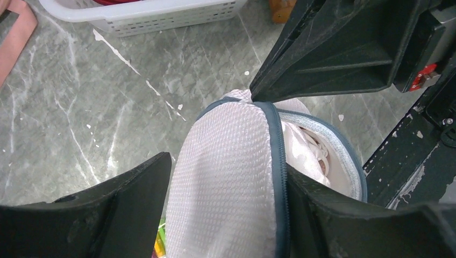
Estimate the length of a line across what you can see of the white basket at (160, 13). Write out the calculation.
True size ≈ 22.1 cm
Edge pixels: (58, 18), (229, 18)
Apparent size = 229 - 58 = 171 px
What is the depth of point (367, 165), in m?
0.34
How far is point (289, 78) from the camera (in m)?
0.14
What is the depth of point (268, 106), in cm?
13.2
